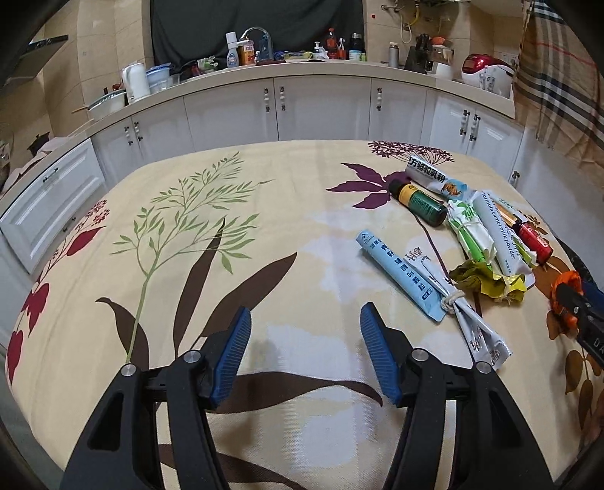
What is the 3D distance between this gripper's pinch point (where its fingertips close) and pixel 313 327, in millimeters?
16

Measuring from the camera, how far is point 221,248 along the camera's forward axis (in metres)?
0.192

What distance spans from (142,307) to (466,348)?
0.241 metres

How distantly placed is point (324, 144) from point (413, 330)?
1.094 feet

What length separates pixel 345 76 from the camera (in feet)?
2.584

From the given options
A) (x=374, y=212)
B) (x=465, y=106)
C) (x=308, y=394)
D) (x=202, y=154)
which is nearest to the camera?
(x=308, y=394)

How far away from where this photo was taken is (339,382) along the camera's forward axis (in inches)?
4.47

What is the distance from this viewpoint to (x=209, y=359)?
75 millimetres

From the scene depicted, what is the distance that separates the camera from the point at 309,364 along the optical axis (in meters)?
0.122

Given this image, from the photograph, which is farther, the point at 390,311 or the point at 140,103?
the point at 140,103

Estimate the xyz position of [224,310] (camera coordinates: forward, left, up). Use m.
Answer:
(0.148, 0.055, -0.039)

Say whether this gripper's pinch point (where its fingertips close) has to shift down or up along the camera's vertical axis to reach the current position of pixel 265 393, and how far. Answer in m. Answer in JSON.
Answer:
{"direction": "down", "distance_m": 0.043}

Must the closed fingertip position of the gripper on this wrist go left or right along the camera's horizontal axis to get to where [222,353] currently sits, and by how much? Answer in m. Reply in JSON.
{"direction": "left", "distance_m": 0.032}

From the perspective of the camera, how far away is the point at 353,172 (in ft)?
0.936

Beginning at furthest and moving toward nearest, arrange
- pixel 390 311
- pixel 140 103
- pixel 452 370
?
pixel 140 103 > pixel 390 311 > pixel 452 370

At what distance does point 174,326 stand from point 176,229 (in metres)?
0.118

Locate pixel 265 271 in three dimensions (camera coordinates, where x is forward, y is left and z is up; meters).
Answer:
(0.173, 0.030, -0.014)

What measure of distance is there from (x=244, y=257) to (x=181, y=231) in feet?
0.283

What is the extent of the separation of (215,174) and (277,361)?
27.7 centimetres

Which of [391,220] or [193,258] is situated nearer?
[193,258]

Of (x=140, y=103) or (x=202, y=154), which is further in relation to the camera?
(x=140, y=103)

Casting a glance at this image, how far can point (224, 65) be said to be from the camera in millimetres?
1093

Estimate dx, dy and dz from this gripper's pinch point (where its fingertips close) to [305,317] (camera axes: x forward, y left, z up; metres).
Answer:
(0.014, 0.000, -0.007)

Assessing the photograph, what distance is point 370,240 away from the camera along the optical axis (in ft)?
0.554

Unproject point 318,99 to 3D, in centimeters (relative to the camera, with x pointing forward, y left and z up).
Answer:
(87.3, -5.9, 68.9)

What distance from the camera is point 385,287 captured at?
159mm

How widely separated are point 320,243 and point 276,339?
90mm
